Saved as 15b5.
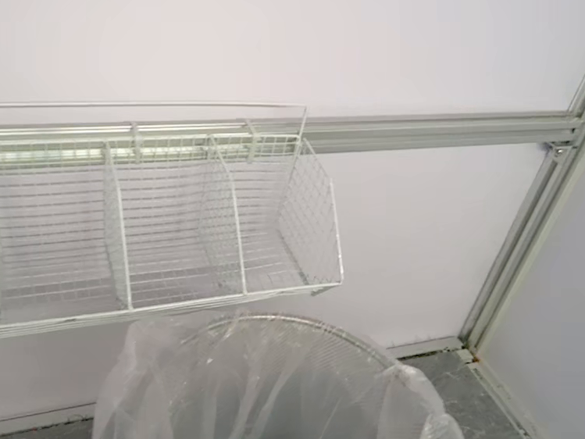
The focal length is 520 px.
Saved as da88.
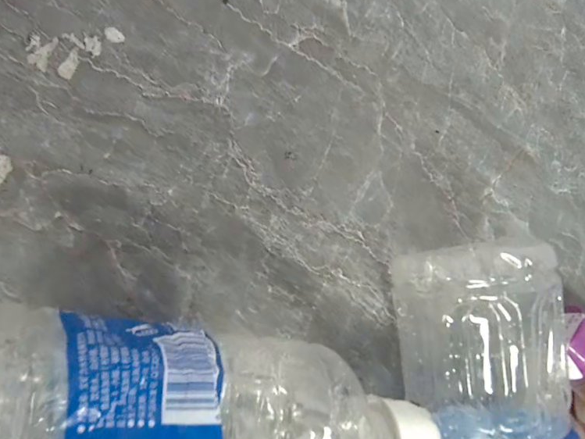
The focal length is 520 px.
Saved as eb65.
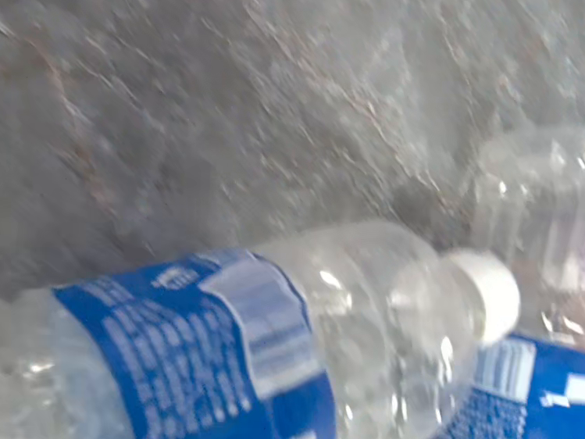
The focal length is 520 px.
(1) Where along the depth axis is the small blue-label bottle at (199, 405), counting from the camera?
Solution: Looks like 9.1 centimeters.
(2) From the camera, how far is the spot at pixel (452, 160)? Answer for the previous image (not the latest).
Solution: It's 27.6 centimeters away.
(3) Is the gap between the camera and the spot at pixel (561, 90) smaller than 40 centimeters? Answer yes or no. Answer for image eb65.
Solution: Yes.
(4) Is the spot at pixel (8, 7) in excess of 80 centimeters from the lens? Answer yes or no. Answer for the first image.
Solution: No.
